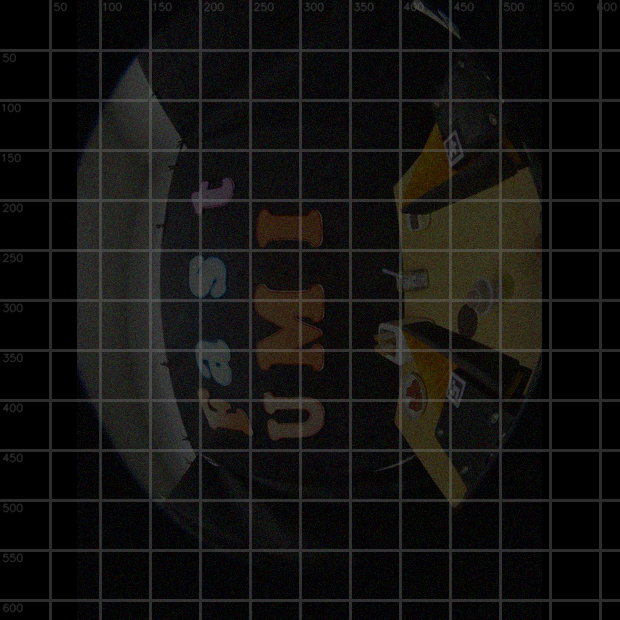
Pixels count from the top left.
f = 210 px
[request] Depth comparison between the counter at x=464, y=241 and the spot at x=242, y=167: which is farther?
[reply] spot at x=242, y=167
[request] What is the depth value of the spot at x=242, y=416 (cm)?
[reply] 92.3
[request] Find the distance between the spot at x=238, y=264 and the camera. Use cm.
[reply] 81.6
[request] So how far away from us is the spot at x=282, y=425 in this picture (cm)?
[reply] 91.0
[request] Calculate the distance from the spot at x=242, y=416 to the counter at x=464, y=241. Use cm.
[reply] 122.0
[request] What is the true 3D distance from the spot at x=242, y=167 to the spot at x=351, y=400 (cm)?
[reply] 121.1
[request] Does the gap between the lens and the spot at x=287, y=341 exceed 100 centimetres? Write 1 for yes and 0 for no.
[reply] 0
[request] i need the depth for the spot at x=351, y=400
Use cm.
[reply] 88.3
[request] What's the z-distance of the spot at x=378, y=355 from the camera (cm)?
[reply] 84.4
